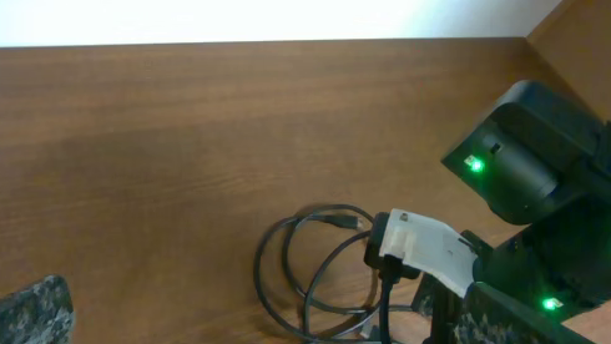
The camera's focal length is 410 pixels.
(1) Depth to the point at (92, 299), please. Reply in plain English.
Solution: Looking through the camera, the point at (92, 299) is about 356 millimetres away.
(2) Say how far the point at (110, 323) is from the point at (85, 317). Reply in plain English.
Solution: The segment joining the point at (110, 323) and the point at (85, 317) has a length of 22 millimetres.
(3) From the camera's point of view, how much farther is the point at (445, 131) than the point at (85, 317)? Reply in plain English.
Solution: Depth-wise, the point at (445, 131) exceeds the point at (85, 317) by 328 millimetres.
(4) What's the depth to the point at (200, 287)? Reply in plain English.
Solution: The point at (200, 287) lies at roughly 397 millimetres from the camera.
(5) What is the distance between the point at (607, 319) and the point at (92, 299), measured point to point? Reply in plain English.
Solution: Measured point to point, the point at (607, 319) and the point at (92, 299) are 632 millimetres apart.
